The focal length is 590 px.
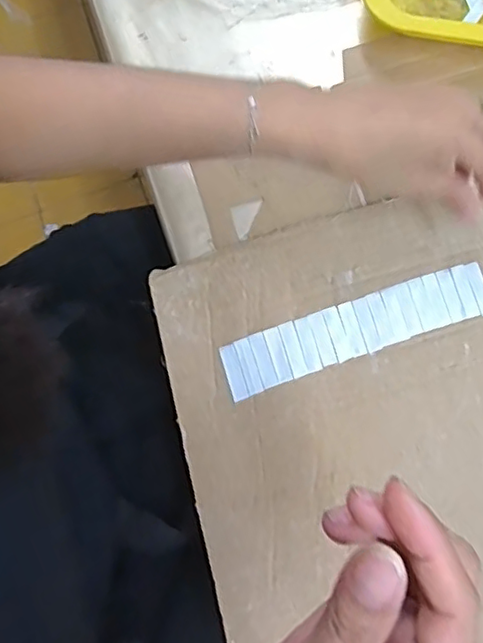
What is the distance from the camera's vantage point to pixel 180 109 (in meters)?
0.312

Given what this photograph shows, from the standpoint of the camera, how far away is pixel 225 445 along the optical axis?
0.413m

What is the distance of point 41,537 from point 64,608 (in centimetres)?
2.7

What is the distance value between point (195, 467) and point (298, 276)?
0.452 feet

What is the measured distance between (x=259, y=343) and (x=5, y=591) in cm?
20.5

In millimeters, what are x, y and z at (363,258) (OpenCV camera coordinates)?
(86, -45, 402)

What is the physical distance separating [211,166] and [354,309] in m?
0.142

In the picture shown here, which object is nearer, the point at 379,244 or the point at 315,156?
the point at 315,156

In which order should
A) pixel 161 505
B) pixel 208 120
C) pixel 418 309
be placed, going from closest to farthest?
pixel 208 120, pixel 418 309, pixel 161 505

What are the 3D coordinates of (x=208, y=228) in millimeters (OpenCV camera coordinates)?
(-22, -68, 421)

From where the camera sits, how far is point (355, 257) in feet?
1.323

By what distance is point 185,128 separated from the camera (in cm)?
31.6

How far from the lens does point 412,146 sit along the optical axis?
293mm

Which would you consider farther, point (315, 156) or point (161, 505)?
point (161, 505)

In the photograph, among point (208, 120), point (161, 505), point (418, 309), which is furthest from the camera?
point (161, 505)

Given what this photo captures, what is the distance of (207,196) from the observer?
41.8 centimetres

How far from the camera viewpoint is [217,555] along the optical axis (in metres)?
0.414

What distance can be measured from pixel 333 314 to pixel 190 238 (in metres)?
0.114

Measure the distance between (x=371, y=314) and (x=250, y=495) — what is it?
13.7cm

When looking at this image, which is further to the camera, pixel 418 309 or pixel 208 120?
pixel 418 309

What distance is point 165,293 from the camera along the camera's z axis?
0.420m

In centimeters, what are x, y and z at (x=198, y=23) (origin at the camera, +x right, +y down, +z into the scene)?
(-3.4, -22.6, 42.1)

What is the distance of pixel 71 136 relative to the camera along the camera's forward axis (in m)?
0.326
